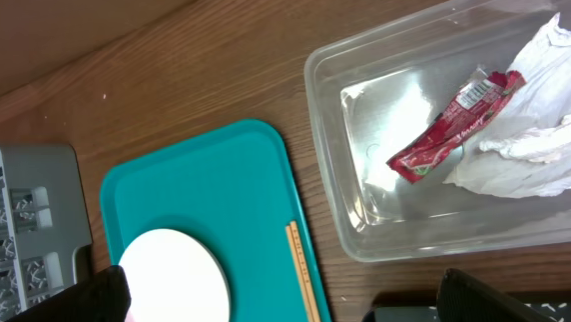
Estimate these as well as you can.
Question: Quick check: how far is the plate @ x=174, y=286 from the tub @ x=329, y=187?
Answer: 29.9 cm

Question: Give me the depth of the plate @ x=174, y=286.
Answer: 44.5 cm

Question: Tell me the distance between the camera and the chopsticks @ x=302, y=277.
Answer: 37.9 cm

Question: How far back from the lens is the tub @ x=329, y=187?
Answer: 27.4 cm

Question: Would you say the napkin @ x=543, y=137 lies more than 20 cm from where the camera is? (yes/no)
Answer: yes

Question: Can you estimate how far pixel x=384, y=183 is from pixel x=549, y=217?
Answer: 15.1 cm

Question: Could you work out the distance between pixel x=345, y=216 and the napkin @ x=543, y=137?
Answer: 18.8 cm

